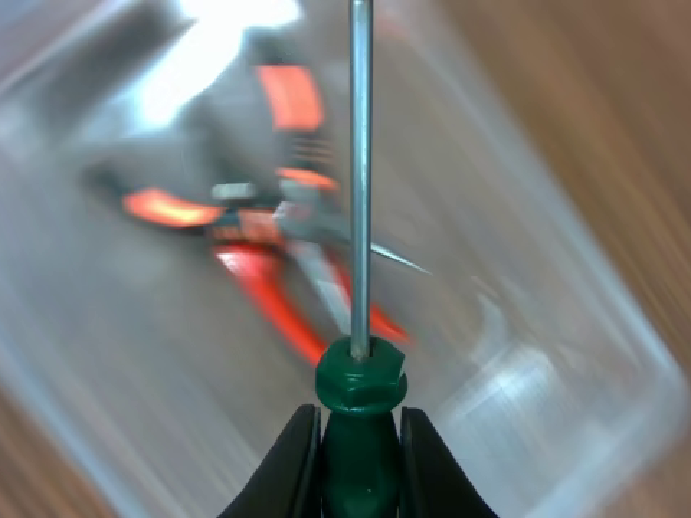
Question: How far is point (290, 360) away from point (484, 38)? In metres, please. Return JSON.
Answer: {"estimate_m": 0.213}

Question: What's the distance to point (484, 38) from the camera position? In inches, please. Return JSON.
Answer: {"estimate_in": 10.3}

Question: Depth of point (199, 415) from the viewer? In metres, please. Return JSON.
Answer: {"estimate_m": 0.258}

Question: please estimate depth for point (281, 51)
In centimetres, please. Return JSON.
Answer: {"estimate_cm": 25.7}

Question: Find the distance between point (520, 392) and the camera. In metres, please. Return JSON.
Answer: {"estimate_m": 0.267}

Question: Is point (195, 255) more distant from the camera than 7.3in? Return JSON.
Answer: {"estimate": true}

